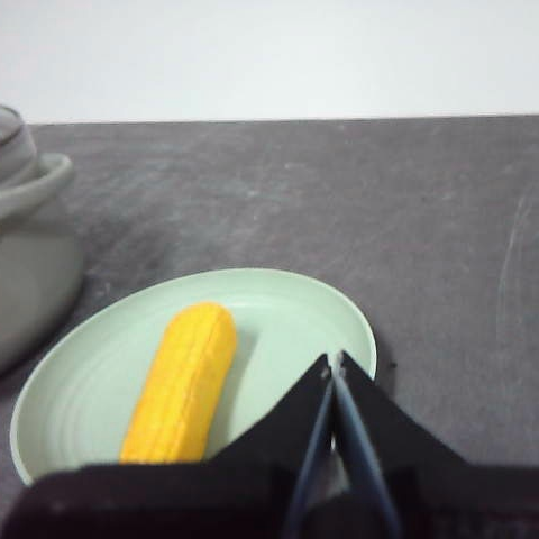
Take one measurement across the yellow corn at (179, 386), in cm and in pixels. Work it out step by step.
Actual size: about 4.0 cm
Opposite edges: (147, 376), (219, 399)
Apparent size = sqrt((219 - 147)^2 + (399 - 376)^2) = 76 px
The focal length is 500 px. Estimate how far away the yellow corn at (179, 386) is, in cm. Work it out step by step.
Distance from the camera = focal length * actual size / apparent size = 500 * 4.0 / 76 = 26.3 cm
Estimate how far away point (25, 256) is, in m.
0.311
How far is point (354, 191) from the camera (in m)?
0.542
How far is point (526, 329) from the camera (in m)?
0.333
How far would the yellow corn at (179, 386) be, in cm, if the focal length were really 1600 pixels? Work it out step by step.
Distance from the camera = focal length * actual size / apparent size = 1600 * 4.0 / 76 = 84.2 cm
